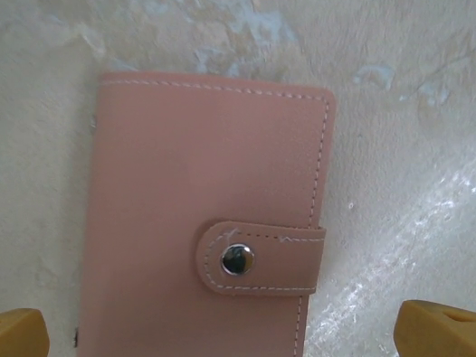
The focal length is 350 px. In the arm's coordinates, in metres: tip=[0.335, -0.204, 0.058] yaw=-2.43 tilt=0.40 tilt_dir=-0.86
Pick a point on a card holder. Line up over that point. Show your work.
Card holder: at (204, 248)
Going straight down, the gripper lands at: (216, 297)
Offset right in the image ≈ -0.004 m
Offset up in the image ≈ 0.017 m
Image right, in the arm's axes = (cos(yaw), sin(yaw)) = (cos(-2.43), sin(-2.43)) = (-0.757, -0.653)
Image up, in the arm's axes = (-sin(yaw), cos(yaw)) = (0.653, -0.757)
Move = offset right × image right + offset up × image up = -0.004 × (-0.757, -0.653) + 0.017 × (0.653, -0.757) = (0.014, -0.010) m
Target = tip + move = (0.335, -0.204) + (0.014, -0.010) = (0.349, -0.214) m
Distance to move = √(0.014² + (-0.010)²) = 0.017 m
Lined up to begin with (within 0.02 m)? 0.017 < 0.02, so yes
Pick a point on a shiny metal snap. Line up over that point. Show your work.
Shiny metal snap: at (238, 258)
Going straight down, the gripper lands at: (216, 297)
Offset right in the image ≈ 0.006 m
Offset up in the image ≈ 0.013 m
Image right, in the arm's axes = (cos(yaw), sin(yaw)) = (cos(-2.43), sin(-2.43)) = (-0.757, -0.653)
Image up, in the arm's axes = (-sin(yaw), cos(yaw)) = (0.653, -0.757)
Move = offset right × image right + offset up × image up = 0.006 × (-0.757, -0.653) + 0.013 × (0.653, -0.757) = (0.004, -0.014) m
Target = tip + move = (0.335, -0.204) + (0.004, -0.014) = (0.339, -0.218) m
Distance to move = √(0.004² + (-0.014)²) = 0.015 m
Lined up to begin with (within 0.02 m)? 0.015 < 0.02, so yes
